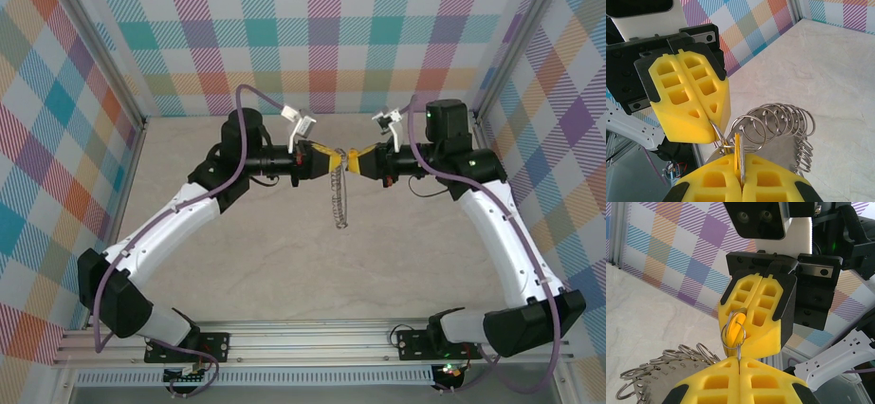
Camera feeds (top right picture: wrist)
Question: The spot at (642,152) from the spot at (771,39), distance, in centimetres? A rough figure will do. Format: JSON
Answer: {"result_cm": 85}

Question: The spot at (870,130) from the spot at (868,137), distance, in centimetres? A rough figure will do. Format: JSON
Answer: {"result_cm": 2}

Question: The spot at (777,10) from the spot at (630,97), distance, in centimetres? A rough figure will do. Format: JSON
Answer: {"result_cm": 83}

